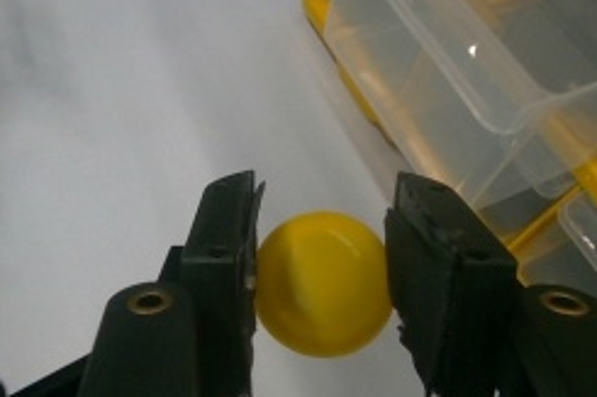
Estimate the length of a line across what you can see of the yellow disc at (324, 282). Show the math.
Physical span ~ 2.3 cm
Edge pixels: (324, 213), (324, 356)
Apparent span = 356 - 213 = 143 px
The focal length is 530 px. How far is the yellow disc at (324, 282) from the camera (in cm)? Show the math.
Distance = focal length * physical span / apparent span = 530 * 2.3 / 143 = 8.5 cm
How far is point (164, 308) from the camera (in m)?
0.07
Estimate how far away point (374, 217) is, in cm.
34.9
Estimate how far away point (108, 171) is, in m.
0.34
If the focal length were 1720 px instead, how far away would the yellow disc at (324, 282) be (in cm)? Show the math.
Distance = focal length * physical span / apparent span = 1720 * 2.3 / 143 = 27.7 cm
